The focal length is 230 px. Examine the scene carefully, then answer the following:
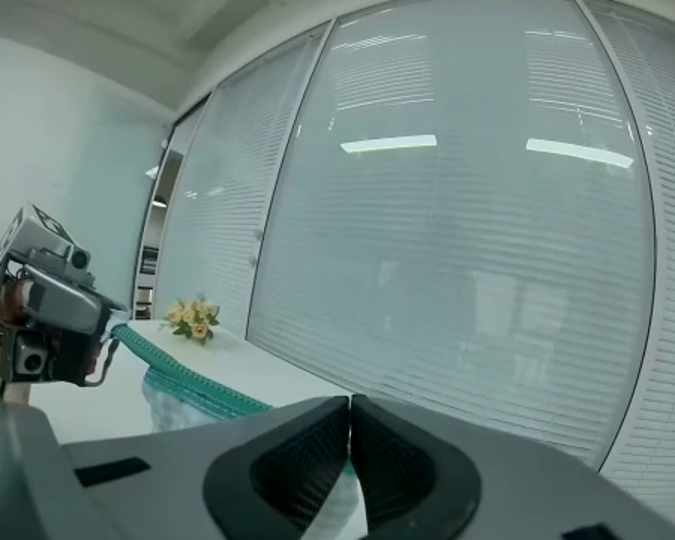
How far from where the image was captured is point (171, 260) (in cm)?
121.5

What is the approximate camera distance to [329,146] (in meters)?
0.69

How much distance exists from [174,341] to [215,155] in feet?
3.33

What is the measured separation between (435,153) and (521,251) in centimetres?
30.9

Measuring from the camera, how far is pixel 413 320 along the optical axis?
0.49 meters

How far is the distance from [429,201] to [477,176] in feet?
0.42

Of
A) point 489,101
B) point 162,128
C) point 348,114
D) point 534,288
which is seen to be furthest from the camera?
point 162,128

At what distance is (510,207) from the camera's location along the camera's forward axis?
1.322ft

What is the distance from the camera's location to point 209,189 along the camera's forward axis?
3.517 feet

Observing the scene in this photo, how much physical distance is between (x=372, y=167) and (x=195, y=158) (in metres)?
1.29

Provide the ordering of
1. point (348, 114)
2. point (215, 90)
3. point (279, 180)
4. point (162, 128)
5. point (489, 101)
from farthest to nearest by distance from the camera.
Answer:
point (162, 128) > point (215, 90) > point (279, 180) > point (348, 114) > point (489, 101)

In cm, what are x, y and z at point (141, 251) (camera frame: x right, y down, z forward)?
(-187.4, -20.4, 181.6)

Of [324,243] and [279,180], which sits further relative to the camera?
[279,180]

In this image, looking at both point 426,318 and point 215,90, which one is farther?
point 215,90

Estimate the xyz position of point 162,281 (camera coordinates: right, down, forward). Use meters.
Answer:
(-1.116, 0.057, 1.260)

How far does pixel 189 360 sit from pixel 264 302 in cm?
30.1

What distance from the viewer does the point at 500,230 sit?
0.41m

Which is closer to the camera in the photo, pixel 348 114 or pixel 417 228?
pixel 417 228

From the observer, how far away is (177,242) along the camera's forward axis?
1.19 meters

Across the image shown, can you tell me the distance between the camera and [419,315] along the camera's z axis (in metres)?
0.48

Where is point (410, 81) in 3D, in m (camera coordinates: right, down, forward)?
(0.212, -0.582, 0.569)

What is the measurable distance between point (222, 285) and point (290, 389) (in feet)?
1.85

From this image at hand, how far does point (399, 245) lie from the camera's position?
1.732 feet
